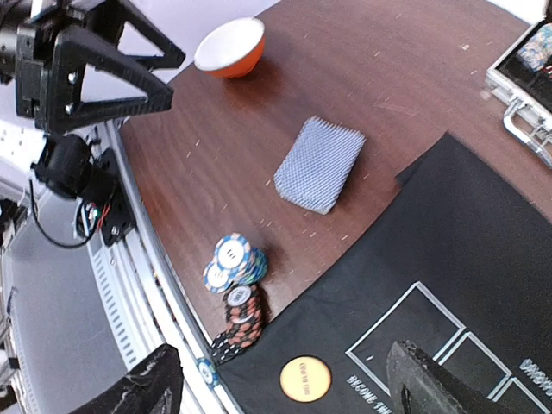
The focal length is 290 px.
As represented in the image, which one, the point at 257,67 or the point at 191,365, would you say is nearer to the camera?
the point at 191,365

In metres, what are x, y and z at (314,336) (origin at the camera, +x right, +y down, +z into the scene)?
(0.034, 0.130, 0.269)

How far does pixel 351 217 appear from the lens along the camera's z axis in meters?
0.307

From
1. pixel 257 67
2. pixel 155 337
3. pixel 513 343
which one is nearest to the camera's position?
pixel 513 343

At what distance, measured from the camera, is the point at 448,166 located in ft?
0.903

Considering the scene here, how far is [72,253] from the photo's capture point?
17.06 inches

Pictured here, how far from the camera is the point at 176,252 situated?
364 mm

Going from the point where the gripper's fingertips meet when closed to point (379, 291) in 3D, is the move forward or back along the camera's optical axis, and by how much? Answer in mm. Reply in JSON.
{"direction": "forward", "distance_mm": 173}

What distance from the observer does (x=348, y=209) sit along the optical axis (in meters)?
0.311

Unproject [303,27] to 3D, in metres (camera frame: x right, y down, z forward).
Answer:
(0.040, -0.309, 0.445)

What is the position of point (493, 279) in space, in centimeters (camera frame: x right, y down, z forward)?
(21.1, 7.4, 23.0)

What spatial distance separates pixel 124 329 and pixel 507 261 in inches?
18.71

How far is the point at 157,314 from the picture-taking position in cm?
34.1

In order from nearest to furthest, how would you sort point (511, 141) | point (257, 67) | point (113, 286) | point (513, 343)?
point (513, 343) → point (511, 141) → point (113, 286) → point (257, 67)

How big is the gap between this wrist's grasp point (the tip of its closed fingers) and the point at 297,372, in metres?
0.202

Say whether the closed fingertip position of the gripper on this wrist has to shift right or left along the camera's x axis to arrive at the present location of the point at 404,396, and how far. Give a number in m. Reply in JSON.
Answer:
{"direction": "right", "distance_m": 0.040}

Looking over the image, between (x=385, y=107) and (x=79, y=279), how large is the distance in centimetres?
53.8

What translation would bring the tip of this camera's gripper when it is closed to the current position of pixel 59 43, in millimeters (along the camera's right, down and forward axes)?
(-113, -136, 11)

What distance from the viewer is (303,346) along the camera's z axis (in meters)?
0.268

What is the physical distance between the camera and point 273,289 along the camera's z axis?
0.307 metres

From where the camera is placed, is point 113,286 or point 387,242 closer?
point 387,242

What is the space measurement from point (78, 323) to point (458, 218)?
555mm

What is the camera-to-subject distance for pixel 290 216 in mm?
330

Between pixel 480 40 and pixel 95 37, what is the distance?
48.6 cm

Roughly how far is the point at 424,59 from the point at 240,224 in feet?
1.118

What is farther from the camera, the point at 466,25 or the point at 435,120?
the point at 466,25

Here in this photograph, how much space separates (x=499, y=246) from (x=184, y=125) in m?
0.462
